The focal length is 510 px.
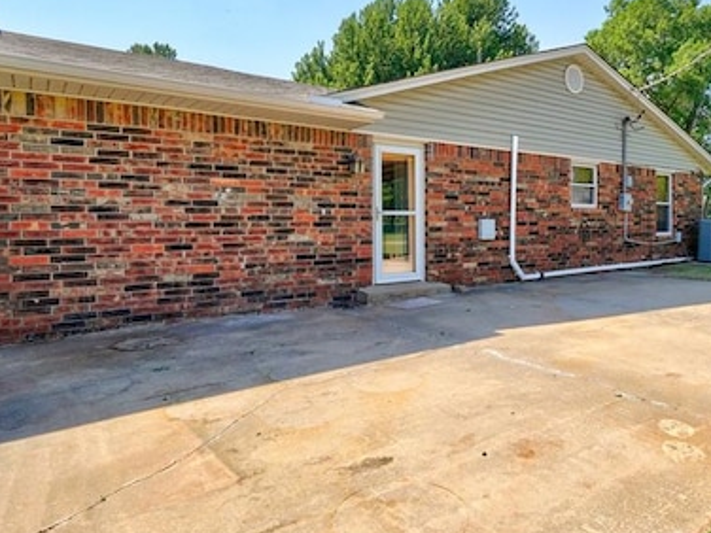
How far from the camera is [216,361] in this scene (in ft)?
15.1

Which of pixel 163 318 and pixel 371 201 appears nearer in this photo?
pixel 163 318

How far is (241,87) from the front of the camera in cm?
635

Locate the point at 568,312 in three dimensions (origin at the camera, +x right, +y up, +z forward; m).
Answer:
(2.70, -0.58, 6.20)

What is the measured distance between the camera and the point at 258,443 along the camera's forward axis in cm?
299

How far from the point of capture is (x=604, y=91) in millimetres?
9992

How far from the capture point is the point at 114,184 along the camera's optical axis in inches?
230

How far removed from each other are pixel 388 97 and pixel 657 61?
2330 centimetres

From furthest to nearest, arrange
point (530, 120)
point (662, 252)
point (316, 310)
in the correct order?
1. point (662, 252)
2. point (530, 120)
3. point (316, 310)

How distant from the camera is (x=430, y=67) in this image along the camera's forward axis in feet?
75.8

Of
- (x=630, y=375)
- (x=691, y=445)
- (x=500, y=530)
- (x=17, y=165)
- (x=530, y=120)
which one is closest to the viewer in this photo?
(x=500, y=530)

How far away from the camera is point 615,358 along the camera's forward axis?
4.21 meters

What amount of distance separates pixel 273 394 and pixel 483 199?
5.85 m

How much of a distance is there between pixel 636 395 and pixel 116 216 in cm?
528

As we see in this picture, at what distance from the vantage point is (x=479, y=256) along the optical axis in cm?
853

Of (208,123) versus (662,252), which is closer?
(208,123)

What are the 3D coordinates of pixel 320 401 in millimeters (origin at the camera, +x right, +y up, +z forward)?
(-199, -881, 3552)

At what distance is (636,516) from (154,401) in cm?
299

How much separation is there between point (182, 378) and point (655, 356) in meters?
3.89

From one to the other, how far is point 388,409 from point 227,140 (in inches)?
165

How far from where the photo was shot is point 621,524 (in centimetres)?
199

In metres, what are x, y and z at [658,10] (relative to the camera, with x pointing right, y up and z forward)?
(15.59, 13.18, 23.50)

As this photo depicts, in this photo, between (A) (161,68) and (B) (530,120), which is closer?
(A) (161,68)
